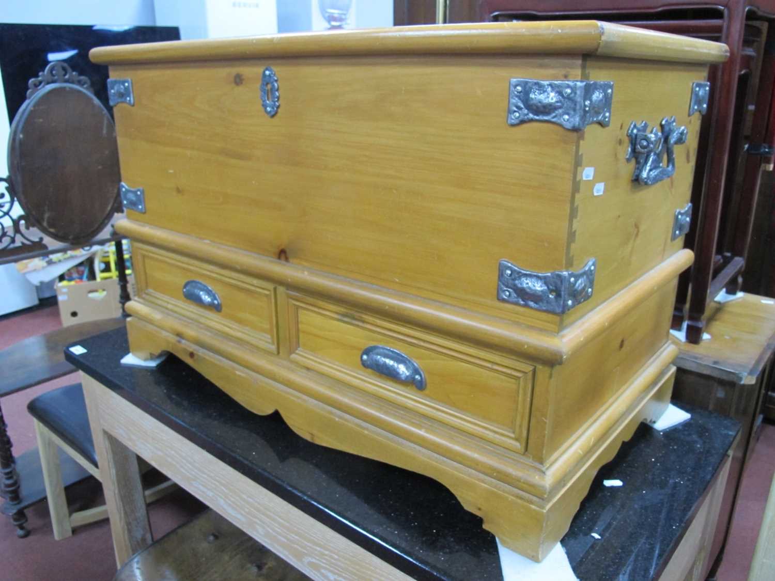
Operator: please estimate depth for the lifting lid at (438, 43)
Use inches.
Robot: The camera is 45.4 inches from the lifting lid at (438, 43).
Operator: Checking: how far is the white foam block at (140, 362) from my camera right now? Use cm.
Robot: Roughly 176.8 centimeters.
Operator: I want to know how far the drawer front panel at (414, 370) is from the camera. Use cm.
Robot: 132.0 centimeters from the camera.
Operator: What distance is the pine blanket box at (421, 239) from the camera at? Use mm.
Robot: Maybe 1258 millimeters.
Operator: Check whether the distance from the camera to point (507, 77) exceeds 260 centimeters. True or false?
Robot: false
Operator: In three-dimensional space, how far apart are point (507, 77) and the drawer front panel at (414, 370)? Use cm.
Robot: Around 41.7 centimeters, point to point.
